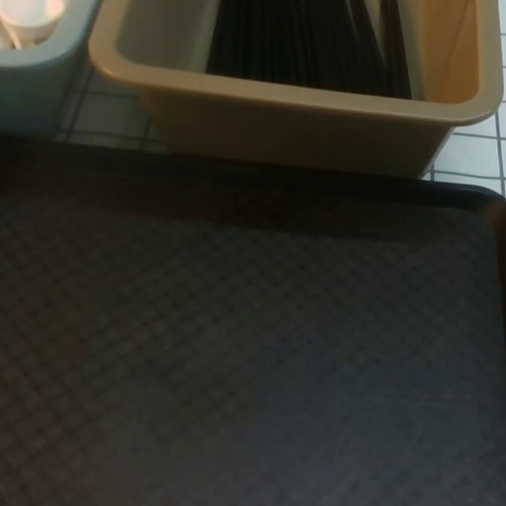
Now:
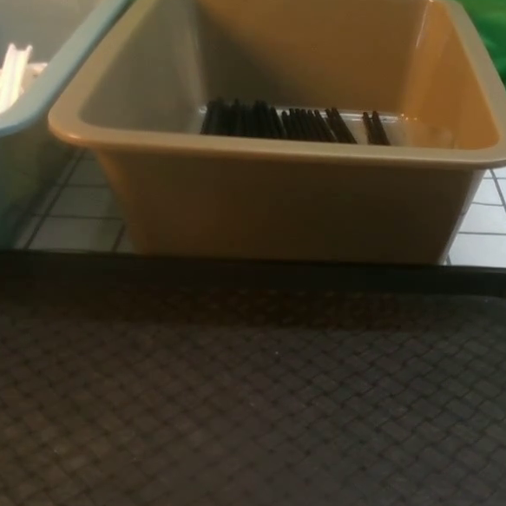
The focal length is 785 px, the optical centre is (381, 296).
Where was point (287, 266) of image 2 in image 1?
[291, 173]
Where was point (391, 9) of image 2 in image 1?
out of view
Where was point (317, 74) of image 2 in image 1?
out of view
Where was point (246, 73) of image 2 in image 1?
out of view
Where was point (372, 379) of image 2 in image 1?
[351, 287]
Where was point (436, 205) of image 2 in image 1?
[418, 141]
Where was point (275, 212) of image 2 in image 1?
[281, 135]
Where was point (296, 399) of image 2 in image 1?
[289, 302]
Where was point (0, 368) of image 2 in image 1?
[61, 257]
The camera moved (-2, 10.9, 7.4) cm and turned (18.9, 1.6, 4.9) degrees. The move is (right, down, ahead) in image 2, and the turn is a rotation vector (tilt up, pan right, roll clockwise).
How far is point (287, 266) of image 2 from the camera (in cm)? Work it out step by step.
Match in image 1: (291, 173)
Lens distortion: small
Corrected for the turn = (291, 173) rotated by (-18.9, -1.6, -4.9) degrees = (269, 443)
Parallax in y = 443 - 266 = 177 px
Pixels from centre = 443 - 296 = 147 px
Depth = (focal length · move down - pixels from centre · move ahead) / parallax = (785 · 10.9 - 147 · 7.4) / 177 = (8556.5 - 1087.8) / 177 = 7468.7 / 177 = 42.2 cm
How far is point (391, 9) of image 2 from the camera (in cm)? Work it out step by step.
Match in image 1: out of view, so can't triangulate
Depth ≈ 60.2 cm
